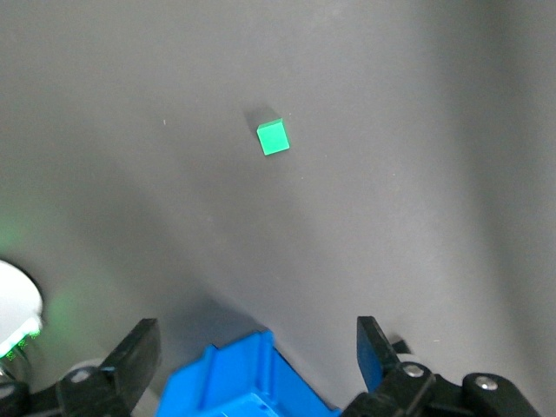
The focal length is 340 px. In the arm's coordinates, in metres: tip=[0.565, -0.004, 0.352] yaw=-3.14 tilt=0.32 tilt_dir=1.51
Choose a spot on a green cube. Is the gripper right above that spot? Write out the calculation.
Green cube: at (272, 137)
Spot straight below the gripper: (277, 157)
Gap right in the picture ≈ -0.007 m
Gap up in the picture ≈ 0.032 m
Picture right, in the arm's axes = (cos(yaw), sin(yaw)) = (cos(-3.14), sin(-3.14)) = (-1.000, -0.002)
Picture up, in the arm's axes = (-sin(yaw), cos(yaw)) = (0.002, -1.000)
Move = gap right × picture right + gap up × picture up = -0.007 × (-1.000, -0.002) + 0.032 × (0.002, -1.000) = (0.007, -0.032) m
New position = tip + move = (0.565, -0.004) + (0.007, -0.032) = (0.572, -0.036) m
Distance to move = √(0.007² + (-0.032)²) = 0.033 m
Lined up (within 0.02 m)? 0.033 ≥ 0.02, so no
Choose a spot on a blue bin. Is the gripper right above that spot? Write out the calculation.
Blue bin: at (239, 379)
Spot straight below the gripper: (277, 157)
Gap right in the picture ≈ -0.069 m
Gap up in the picture ≈ -0.348 m
Picture right, in the arm's axes = (cos(yaw), sin(yaw)) = (cos(-3.14), sin(-3.14)) = (-1.000, -0.002)
Picture up, in the arm's axes = (-sin(yaw), cos(yaw)) = (0.002, -1.000)
Move = gap right × picture right + gap up × picture up = -0.069 × (-1.000, -0.002) + (-0.348) × (0.002, -1.000) = (0.068, 0.348) m
New position = tip + move = (0.565, -0.004) + (0.068, 0.348) = (0.633, 0.344) m
Distance to move = √(0.068² + 0.348²) = 0.355 m
Lined up (within 0.02 m)? 0.355 ≥ 0.02, so no
